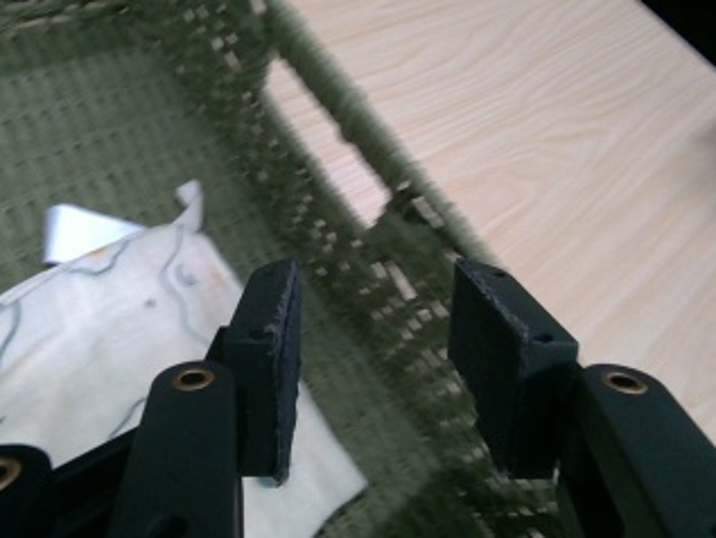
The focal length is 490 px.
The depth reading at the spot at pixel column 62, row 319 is 19.2 cm.
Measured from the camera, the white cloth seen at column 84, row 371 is 18.8 cm away.
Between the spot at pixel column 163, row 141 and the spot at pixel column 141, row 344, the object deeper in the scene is the spot at pixel column 163, row 141.
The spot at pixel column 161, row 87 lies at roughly 28.2 cm from the camera.
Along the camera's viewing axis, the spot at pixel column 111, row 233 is 23.1 cm out.
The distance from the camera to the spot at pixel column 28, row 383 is 17.8 cm.
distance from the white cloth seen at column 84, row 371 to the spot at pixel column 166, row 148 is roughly 13.2 cm
